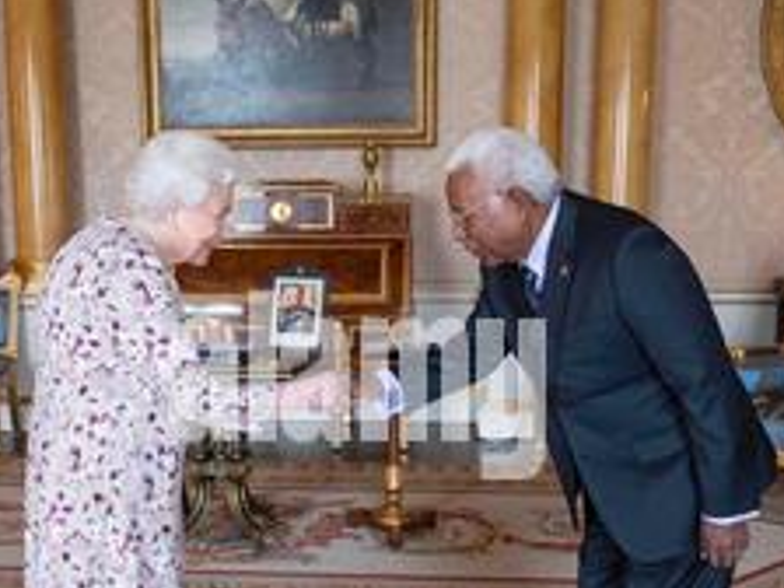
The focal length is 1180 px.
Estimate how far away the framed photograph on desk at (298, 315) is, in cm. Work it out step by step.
Edges: (298, 271), (298, 349)
True span ≈ 33.0 cm
Span in the image = 349 - 271 = 78 px
Depth = focal length · true span / span in the image = 1180 · 33.0 / 78 = 499.2 cm
